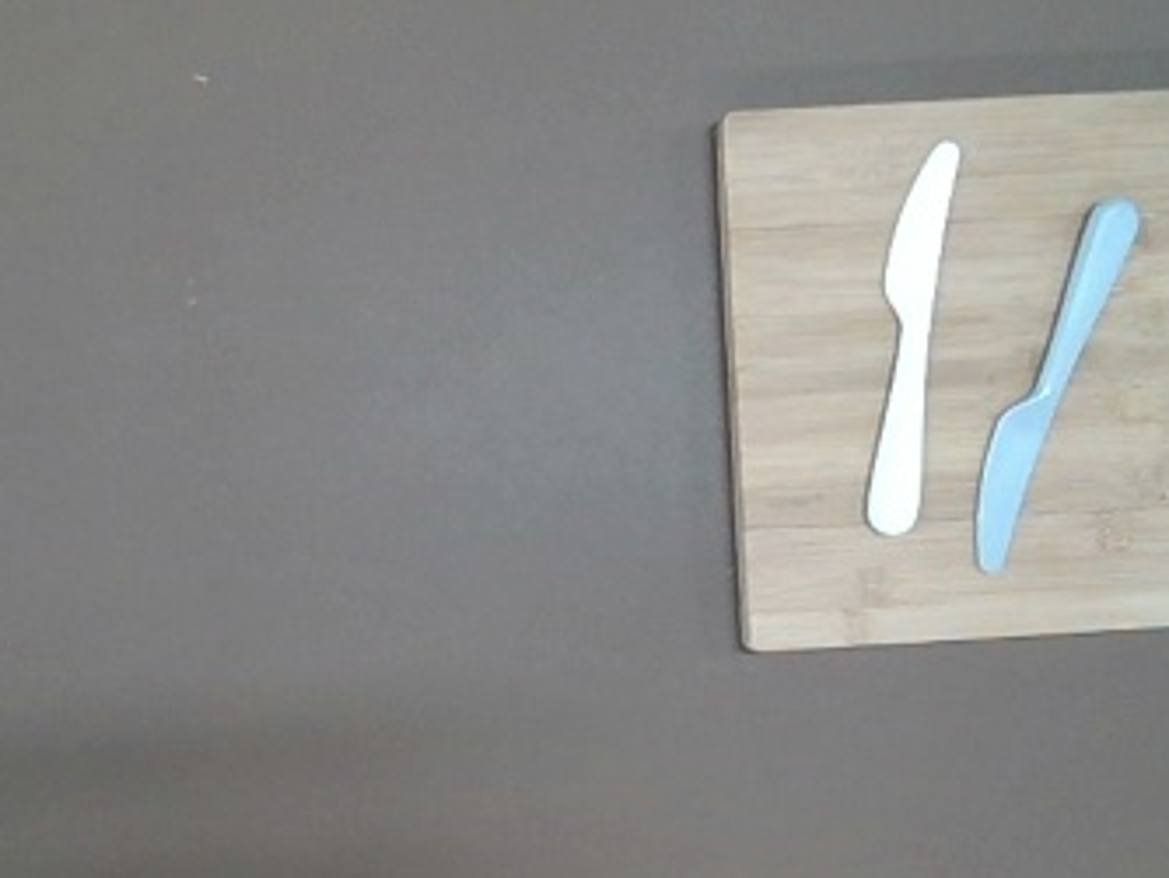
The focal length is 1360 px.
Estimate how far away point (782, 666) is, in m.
0.622
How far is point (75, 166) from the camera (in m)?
0.602
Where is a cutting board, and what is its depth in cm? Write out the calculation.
Pixel: (1167, 515)
Edges: (1084, 97), (1111, 628)
Size in pixels = √((1111 - 1084)² + (628 - 97)²) = 532 px
Real size ≈ 23.9 cm
Depth = focal length · real size / size in pixels = 1360 · 23.9 / 532 = 61.1 cm
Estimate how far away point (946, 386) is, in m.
0.605
